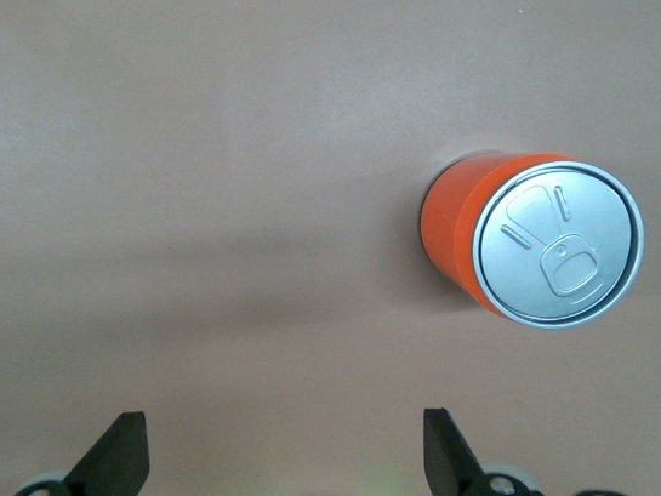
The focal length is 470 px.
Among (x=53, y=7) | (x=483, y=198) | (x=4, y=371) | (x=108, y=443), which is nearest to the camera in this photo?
(x=108, y=443)

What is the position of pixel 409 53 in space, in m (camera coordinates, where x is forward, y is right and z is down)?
(0.606, 0.102, -0.251)

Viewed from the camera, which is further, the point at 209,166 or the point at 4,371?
the point at 4,371

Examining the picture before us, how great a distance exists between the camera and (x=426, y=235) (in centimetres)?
61.6

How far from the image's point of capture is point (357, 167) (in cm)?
63.3

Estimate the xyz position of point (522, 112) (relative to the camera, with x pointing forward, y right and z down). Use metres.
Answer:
(0.621, 0.252, -0.179)

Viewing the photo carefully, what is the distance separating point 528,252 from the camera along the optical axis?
1.504 feet

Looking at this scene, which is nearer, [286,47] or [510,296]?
[510,296]

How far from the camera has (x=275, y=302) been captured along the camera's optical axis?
26.31 inches

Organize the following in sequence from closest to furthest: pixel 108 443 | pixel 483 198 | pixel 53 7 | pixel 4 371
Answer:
pixel 108 443 < pixel 483 198 < pixel 53 7 < pixel 4 371

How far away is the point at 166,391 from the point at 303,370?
20.8 centimetres

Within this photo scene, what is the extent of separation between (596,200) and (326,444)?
503 mm

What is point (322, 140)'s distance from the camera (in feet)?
2.052

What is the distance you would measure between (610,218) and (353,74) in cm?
34.7

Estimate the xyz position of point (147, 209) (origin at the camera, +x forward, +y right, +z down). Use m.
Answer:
(0.641, -0.253, -0.054)

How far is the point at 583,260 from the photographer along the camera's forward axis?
1.510 ft

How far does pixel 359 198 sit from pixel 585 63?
1.110ft

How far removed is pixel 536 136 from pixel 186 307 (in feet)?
1.759

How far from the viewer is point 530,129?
0.626m

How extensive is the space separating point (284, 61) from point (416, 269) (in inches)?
13.07

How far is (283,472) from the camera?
72.1 centimetres

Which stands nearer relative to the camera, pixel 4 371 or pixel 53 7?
pixel 53 7

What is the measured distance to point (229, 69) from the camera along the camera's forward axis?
0.607m
